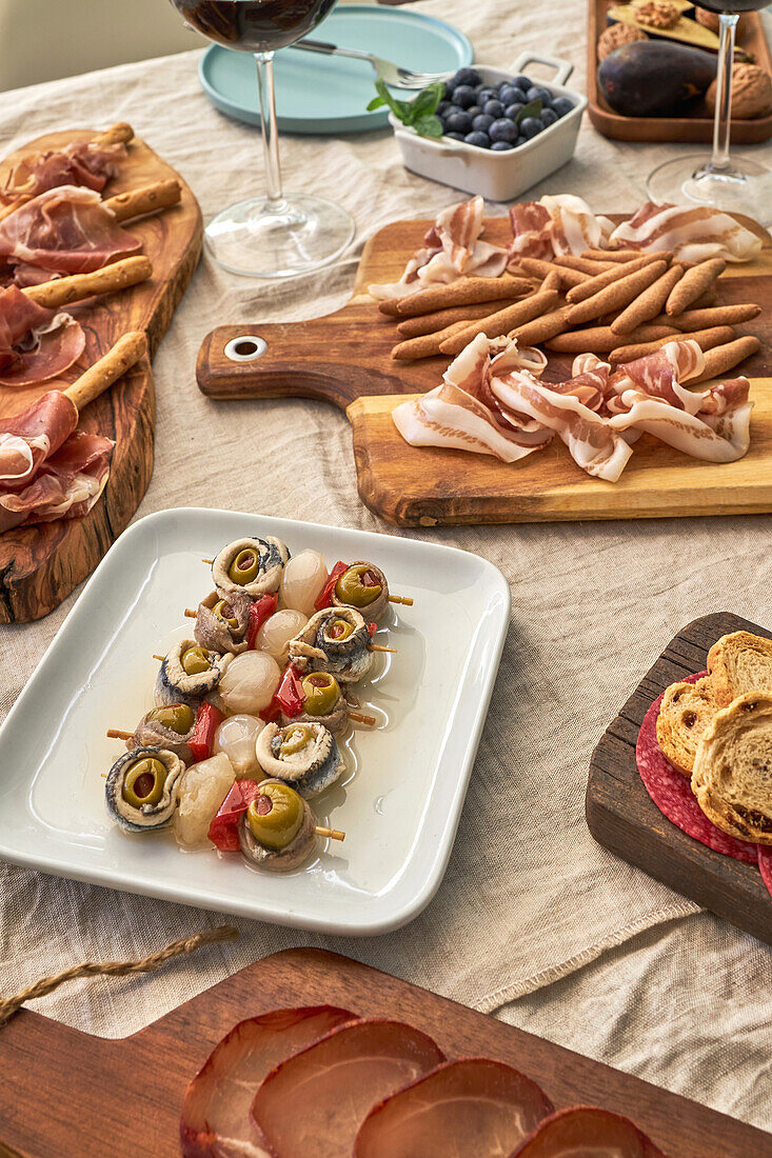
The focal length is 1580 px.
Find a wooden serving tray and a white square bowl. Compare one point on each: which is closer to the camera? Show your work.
Wooden serving tray: at (646, 820), depth ~ 62.0 cm
White square bowl: at (497, 163), depth ~ 93.4 cm
Comparison: 62.0 < 93.4
Closer to the camera: wooden serving tray
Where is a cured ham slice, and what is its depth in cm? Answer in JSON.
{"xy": [688, 233], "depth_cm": 87.6}
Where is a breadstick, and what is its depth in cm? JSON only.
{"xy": [462, 294], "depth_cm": 85.2}
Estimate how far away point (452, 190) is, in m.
0.977
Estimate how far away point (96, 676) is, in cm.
69.3
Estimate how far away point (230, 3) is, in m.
0.796
